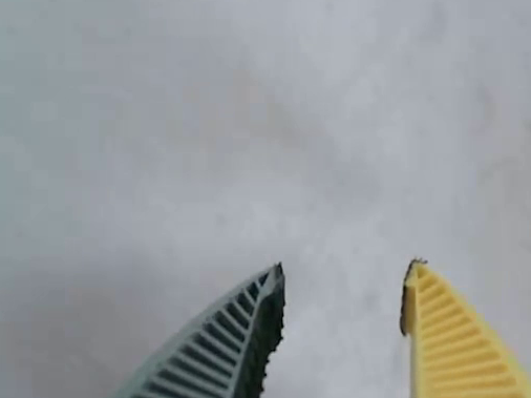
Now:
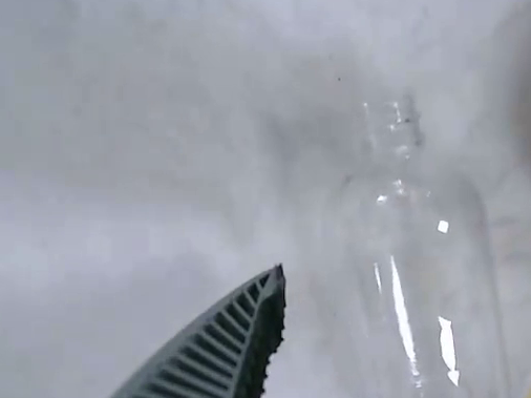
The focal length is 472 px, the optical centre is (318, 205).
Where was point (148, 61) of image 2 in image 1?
out of view
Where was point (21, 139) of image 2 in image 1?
[430, 210]
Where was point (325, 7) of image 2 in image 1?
out of view
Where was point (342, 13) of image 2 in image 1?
out of view
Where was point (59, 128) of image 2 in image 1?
[460, 205]
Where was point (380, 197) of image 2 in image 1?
out of view
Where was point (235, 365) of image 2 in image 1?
on the gripper
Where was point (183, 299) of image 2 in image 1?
[525, 355]
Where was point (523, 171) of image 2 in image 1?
out of view
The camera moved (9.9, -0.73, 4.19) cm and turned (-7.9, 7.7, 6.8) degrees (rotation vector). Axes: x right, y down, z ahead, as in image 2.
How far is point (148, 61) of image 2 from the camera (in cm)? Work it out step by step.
In image 1: out of view, so can't triangulate
Depth by eye ≈ 13.2 cm
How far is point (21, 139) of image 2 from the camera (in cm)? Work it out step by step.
In image 1: (430, 210)
Lens distortion: small
Without the rotation = (430, 210) rotated by (7.9, -7.7, -6.8) degrees = (361, 136)
Parallax in x = 361 − 21 = 340 px
Pixels from centre = 361 − 318 = 43 px
Depth = (focal length × move right − pixels from centre × move ahead) ÷ parallax = (472 × 9.9 − 43 × 4.19) ÷ 340 = (4672.8 − 180.17) ÷ 340 = 4492.63 ÷ 340 = 13.2 cm
